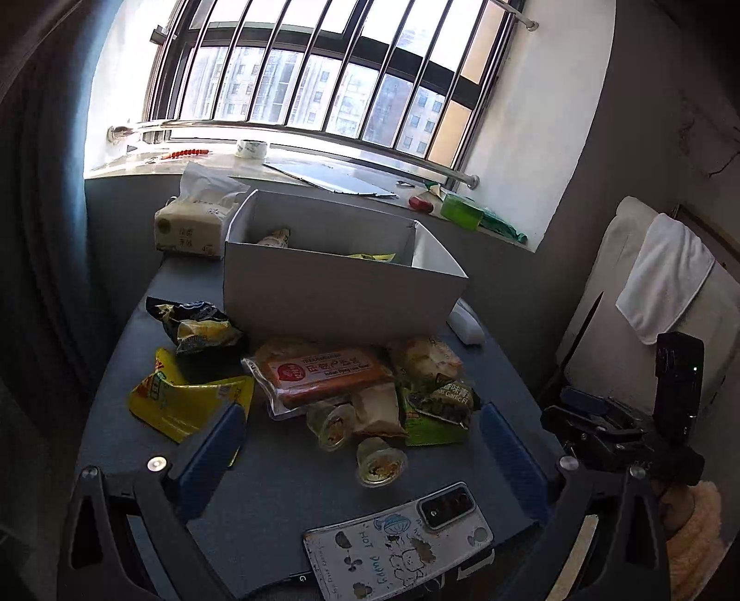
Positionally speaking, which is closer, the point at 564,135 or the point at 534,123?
the point at 564,135

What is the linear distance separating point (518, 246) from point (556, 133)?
419mm

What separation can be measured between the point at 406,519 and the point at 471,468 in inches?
4.14

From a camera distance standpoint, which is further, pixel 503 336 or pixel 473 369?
pixel 503 336

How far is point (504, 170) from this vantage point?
823 millimetres

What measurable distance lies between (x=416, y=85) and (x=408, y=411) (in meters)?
0.994

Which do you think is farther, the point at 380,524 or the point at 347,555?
the point at 380,524

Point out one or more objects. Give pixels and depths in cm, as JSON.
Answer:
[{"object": "phone", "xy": [398, 541], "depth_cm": 17.6}, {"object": "orange flat pack", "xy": [324, 375], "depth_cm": 26.7}, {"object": "blue table", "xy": [259, 499], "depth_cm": 18.3}, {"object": "yellow pouch", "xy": [185, 402], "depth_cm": 20.1}, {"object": "white box", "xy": [342, 296], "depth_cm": 31.8}]

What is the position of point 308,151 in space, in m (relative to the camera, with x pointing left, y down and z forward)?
(0.200, -0.602, 0.877)

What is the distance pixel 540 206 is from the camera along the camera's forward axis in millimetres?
690

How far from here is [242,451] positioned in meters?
0.211

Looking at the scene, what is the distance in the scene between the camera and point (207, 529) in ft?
0.481

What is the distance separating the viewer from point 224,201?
1.352 ft

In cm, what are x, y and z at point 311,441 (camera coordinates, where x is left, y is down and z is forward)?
(4.9, 11.2, 24.2)

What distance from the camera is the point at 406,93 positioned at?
73.6cm

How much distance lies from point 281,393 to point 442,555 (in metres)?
0.200

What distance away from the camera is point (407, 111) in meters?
0.773

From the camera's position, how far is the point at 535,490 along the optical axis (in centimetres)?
6.3
